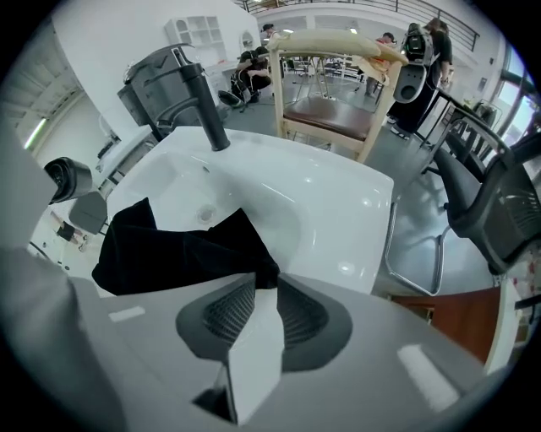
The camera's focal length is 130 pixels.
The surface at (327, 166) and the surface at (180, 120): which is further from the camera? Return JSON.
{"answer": "surface at (180, 120)"}

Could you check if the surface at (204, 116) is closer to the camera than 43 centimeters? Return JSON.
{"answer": true}

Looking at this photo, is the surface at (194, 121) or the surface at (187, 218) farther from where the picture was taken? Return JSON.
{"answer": "surface at (194, 121)"}

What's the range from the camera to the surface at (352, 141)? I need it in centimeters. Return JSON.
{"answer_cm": 37.0}

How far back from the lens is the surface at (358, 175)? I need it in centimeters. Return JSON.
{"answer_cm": 19.8}

